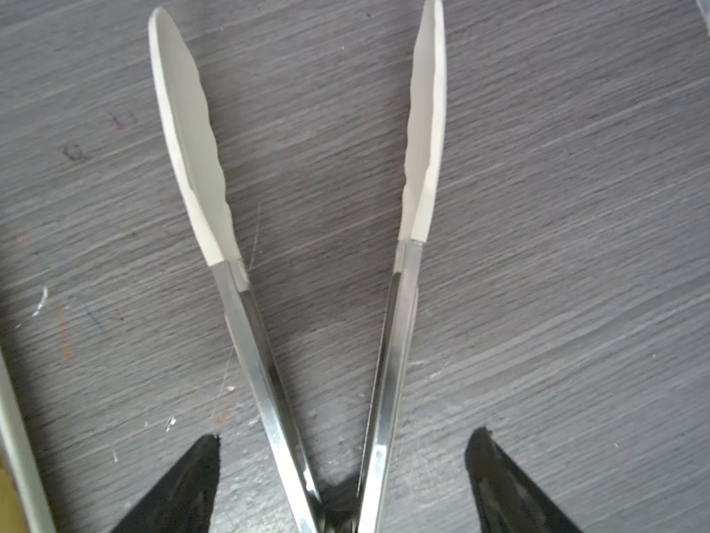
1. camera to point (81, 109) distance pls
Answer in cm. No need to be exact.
Around 14 cm.
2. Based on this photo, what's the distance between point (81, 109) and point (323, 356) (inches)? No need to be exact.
Roughly 6 in in a straight line.
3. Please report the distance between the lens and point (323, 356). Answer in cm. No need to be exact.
Estimated at 15 cm.
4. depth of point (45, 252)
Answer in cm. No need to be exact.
Somewhere near 14 cm.
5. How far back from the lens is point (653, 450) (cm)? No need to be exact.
That's 16 cm.
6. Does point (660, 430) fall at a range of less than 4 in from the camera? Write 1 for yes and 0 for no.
0
